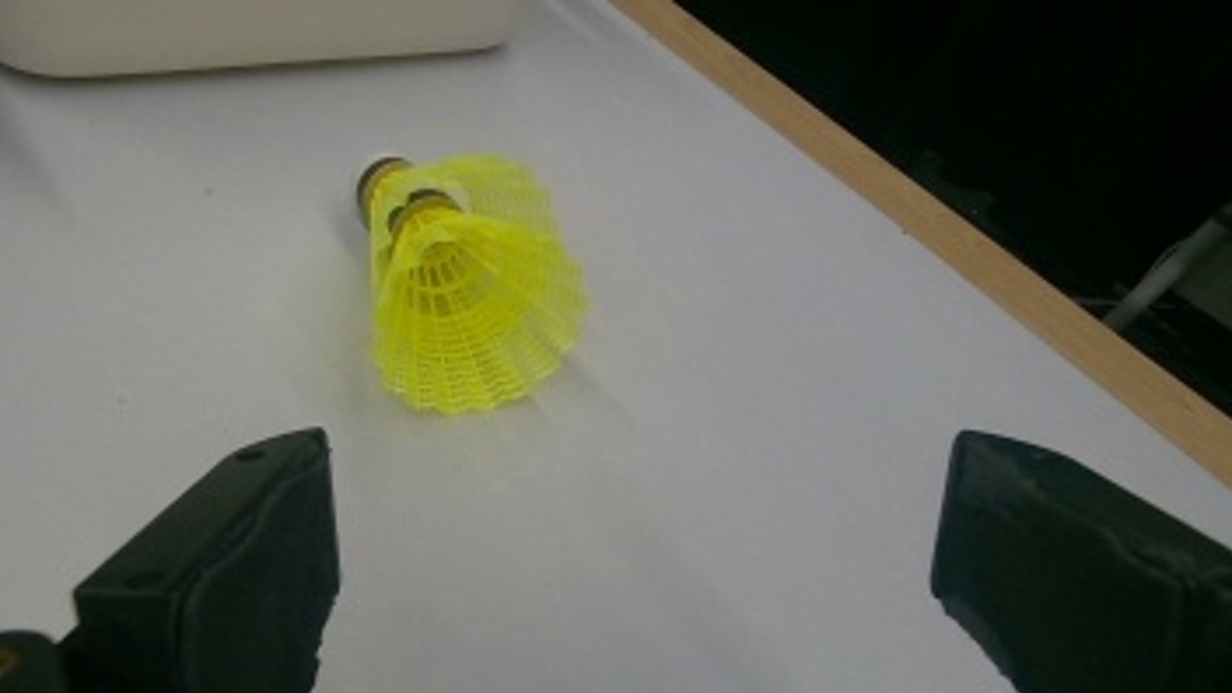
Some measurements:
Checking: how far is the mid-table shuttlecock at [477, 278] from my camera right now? It's roughly 25.3 centimeters from the lens.
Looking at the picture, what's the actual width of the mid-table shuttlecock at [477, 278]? I'd put it at 6.3 centimeters.
